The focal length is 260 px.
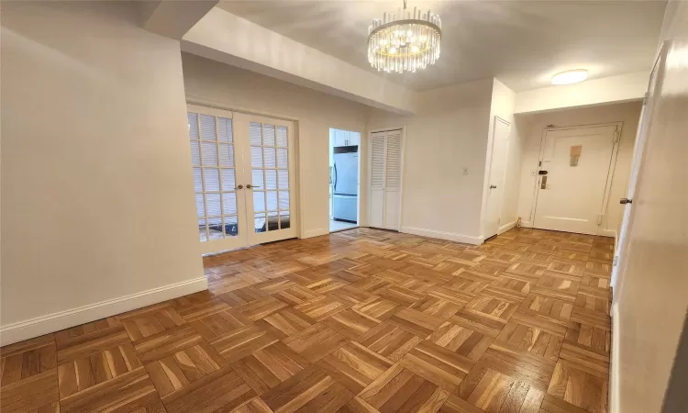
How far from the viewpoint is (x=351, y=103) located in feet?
14.4

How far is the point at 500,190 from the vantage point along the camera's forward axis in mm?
4043

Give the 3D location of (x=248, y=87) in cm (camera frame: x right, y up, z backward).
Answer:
(-120, 149, -320)

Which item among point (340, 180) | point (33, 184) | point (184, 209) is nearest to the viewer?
point (33, 184)

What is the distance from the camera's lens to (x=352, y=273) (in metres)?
2.64

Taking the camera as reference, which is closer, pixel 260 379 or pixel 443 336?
pixel 260 379

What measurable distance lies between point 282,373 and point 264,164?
276 centimetres

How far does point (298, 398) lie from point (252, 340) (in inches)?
21.5

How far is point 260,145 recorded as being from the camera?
347 centimetres

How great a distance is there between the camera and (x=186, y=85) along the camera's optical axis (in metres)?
2.76

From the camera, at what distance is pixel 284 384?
1.26m

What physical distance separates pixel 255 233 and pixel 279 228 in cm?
37

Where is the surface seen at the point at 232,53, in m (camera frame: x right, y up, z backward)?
(-0.91, 1.24, -2.08)

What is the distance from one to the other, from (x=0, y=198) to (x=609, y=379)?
337cm

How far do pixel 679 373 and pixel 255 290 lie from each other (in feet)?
7.54

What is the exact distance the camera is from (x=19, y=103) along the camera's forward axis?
1450 millimetres

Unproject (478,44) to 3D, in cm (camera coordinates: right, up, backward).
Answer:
(128, 154, -244)

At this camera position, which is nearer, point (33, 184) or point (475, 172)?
point (33, 184)

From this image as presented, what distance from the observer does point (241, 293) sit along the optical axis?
2188 millimetres

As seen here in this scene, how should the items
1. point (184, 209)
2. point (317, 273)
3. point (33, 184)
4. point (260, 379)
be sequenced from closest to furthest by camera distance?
point (260, 379)
point (33, 184)
point (184, 209)
point (317, 273)

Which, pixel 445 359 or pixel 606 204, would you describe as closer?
pixel 445 359

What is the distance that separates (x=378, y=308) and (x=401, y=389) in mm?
726

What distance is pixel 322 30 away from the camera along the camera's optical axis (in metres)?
2.26
